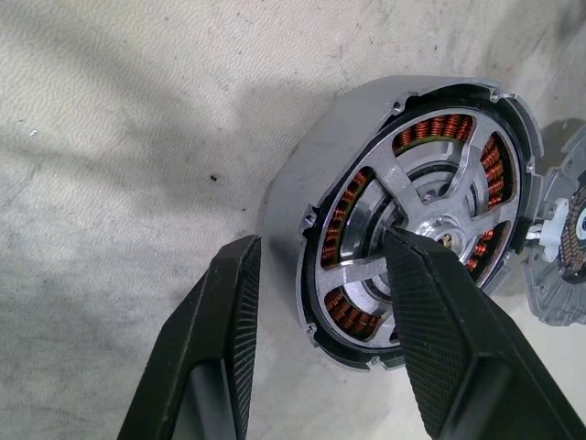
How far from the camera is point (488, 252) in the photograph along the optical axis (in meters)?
0.14

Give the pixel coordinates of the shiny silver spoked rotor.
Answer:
(416,229)

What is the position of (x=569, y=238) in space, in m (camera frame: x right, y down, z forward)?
(0.120, 0.008, 0.153)

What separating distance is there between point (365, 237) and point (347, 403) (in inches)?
3.91

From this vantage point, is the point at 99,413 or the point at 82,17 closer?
the point at 82,17

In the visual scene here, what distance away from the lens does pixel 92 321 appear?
104mm

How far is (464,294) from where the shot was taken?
0.225 feet

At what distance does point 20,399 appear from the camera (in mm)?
101

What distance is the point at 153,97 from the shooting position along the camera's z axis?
9.3cm

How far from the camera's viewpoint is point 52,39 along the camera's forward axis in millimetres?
80

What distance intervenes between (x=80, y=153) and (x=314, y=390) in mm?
129

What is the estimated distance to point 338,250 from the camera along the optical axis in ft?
0.36

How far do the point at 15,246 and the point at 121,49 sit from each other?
2.19 inches

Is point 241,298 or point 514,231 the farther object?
point 514,231

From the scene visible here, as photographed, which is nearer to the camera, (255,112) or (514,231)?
(255,112)

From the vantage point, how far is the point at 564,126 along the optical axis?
168mm

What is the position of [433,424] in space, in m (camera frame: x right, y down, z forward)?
(0.028, 0.040, 0.071)

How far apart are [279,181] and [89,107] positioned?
0.179ft
